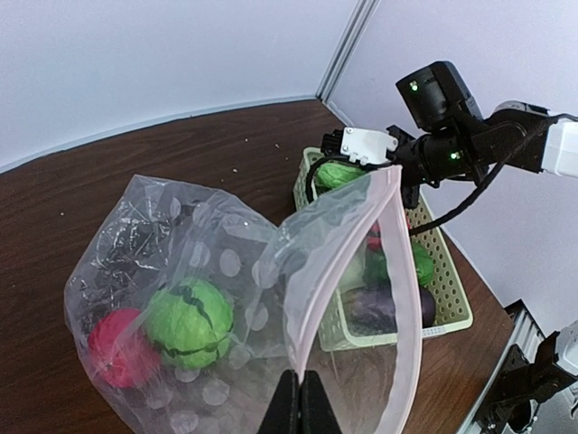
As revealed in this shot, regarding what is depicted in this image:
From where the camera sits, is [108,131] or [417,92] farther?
[108,131]

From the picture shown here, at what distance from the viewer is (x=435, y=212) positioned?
63.7 cm

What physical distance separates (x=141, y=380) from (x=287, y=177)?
15.04 inches

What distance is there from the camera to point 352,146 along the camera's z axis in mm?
352

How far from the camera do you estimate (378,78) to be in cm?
63.1

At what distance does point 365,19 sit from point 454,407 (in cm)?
78.6

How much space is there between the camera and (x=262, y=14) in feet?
1.530

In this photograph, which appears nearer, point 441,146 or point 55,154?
point 441,146

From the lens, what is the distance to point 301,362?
85 millimetres

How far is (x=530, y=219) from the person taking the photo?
0.475 meters

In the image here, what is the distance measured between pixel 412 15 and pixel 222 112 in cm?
45.3

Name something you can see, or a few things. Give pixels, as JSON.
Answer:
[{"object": "clear speckled zip-top bag", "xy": [218, 299]}]

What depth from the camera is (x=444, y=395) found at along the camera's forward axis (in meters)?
0.364

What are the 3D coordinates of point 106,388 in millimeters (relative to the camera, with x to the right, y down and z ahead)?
(-185, 157, 226)

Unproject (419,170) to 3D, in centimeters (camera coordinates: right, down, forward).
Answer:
(14.2, -6.4, 32.8)

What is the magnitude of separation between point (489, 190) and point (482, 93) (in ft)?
0.632

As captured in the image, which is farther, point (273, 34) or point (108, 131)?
point (273, 34)

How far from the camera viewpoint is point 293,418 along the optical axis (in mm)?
66
